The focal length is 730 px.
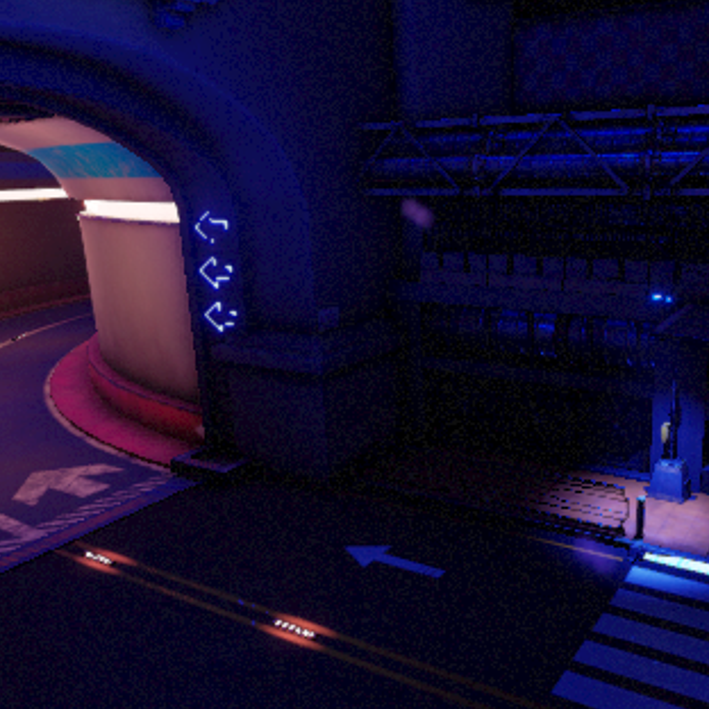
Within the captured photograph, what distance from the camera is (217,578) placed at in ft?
60.2

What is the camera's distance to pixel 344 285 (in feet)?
75.9

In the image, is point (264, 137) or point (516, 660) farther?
point (264, 137)

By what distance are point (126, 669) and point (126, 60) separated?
43.6ft

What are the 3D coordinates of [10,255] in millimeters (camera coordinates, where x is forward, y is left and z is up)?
(59005, 24304, 7184)

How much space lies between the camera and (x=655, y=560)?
54.7 feet

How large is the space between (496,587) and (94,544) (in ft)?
35.5

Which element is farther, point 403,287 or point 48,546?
point 403,287

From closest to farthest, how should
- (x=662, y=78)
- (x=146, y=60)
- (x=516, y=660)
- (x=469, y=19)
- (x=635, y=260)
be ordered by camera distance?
(x=516, y=660) < (x=146, y=60) < (x=635, y=260) < (x=662, y=78) < (x=469, y=19)

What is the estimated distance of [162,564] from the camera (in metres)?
19.3

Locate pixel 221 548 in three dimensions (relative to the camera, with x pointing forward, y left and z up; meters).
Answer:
(19.77, 3.24, -5.03)

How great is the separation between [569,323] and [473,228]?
5.42 meters

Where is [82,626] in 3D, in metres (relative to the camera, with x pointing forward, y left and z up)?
(17.03, 5.63, -5.85)

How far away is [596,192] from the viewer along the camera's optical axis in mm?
18382

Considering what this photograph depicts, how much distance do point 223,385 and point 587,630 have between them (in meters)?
14.8

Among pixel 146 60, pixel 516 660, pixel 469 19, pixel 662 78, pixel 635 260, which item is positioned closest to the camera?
pixel 516 660

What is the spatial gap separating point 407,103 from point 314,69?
3944 millimetres

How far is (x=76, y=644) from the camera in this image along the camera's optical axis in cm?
1639

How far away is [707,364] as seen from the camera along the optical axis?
18.6 m

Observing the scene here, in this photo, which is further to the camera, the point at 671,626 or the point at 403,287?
the point at 403,287

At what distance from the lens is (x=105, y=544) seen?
20689mm

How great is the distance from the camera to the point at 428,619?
1565 centimetres

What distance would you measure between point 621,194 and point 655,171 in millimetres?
1000
